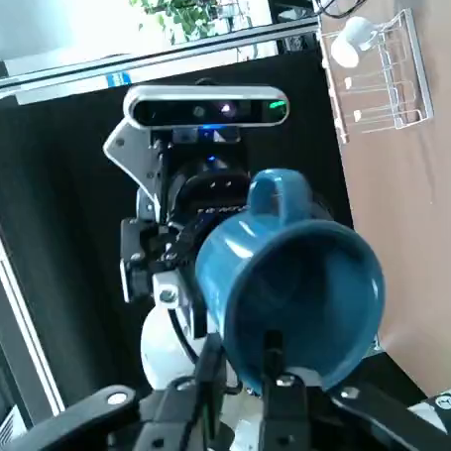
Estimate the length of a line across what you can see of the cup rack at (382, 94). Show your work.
Real span ≈ 21.0 cm
Edge pixels: (329, 86), (423, 65)
Span in the image = √((423 − 329)² + (86 − 65)²) = 96 px
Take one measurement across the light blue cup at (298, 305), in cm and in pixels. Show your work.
Real span ≈ 8.5 cm
Edge pixels: (220, 224), (355, 365)
Span in the image = √((355 − 220)² + (365 − 224)²) = 195 px
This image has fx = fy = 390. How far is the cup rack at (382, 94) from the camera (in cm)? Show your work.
Depth = focal length × real span ÷ span in the image = 390 × 21.0 ÷ 96 = 85.3 cm
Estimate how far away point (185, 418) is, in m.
0.093
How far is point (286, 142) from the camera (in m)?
1.368
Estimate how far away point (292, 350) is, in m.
0.176
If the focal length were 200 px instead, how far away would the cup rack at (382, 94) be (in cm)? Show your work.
Depth = focal length × real span ÷ span in the image = 200 × 21.0 ÷ 96 = 43.8 cm
